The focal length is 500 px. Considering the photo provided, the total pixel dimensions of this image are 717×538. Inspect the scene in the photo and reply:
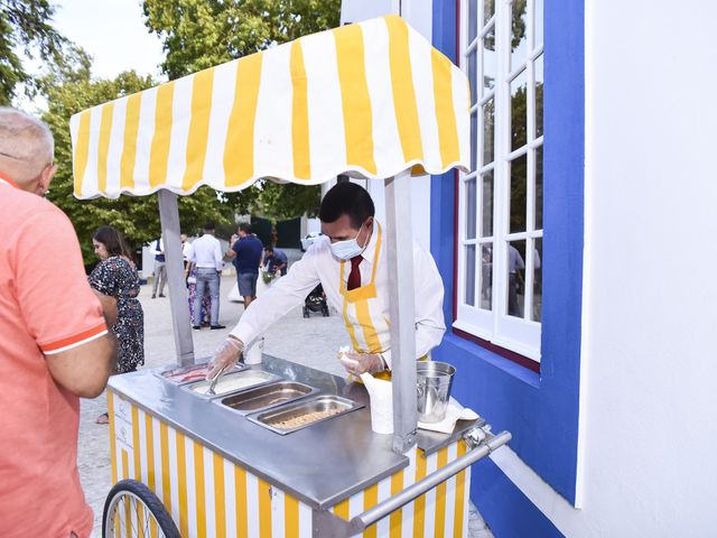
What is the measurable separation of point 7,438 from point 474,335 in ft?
8.95

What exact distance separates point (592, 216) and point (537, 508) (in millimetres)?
1430

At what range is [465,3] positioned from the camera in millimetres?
3754

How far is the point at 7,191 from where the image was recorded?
4.17ft

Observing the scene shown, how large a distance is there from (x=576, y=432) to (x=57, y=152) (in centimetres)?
2157

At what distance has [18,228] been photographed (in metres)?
1.22

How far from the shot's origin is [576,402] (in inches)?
80.7

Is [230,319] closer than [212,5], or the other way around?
[230,319]

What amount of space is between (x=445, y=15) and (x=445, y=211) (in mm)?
1540

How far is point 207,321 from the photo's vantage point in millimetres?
9219

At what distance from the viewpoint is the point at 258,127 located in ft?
4.93

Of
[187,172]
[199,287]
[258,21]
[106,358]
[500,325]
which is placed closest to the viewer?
[106,358]

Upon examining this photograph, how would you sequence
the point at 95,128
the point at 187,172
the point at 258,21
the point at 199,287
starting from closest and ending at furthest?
the point at 187,172 → the point at 95,128 → the point at 199,287 → the point at 258,21

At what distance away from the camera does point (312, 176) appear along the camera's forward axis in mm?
1463

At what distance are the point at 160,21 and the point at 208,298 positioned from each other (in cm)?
1009

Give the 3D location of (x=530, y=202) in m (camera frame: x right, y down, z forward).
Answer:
(0.95, -0.37, 2.74)

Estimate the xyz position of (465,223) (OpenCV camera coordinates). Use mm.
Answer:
(819, -347, 3789)

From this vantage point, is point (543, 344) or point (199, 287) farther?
point (199, 287)

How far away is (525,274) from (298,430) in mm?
1629

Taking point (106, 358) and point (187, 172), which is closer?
point (106, 358)

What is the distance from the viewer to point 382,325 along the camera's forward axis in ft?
7.83

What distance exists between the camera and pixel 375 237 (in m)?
2.38

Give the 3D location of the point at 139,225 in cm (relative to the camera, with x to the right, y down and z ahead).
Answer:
(-882, -174, 1994)
